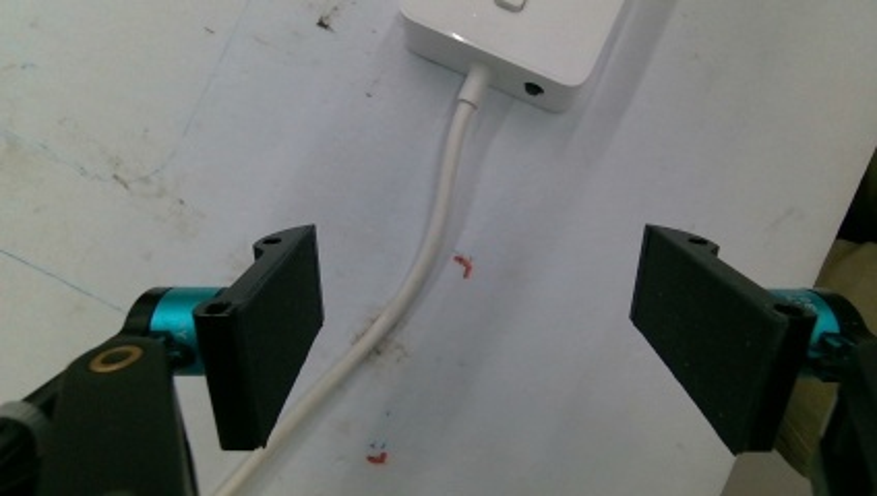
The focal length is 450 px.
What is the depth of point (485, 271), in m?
0.207
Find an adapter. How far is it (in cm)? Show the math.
Pixel: (536, 38)
Opposite edges: (420, 55), (598, 55)
Span in the image = 598 − 420 = 178 px
Physical span ≈ 7.9 cm
Depth = focal length × physical span ÷ span in the image = 450 × 7.9 ÷ 178 = 20.0 cm
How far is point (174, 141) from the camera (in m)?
0.219
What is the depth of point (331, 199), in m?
0.213
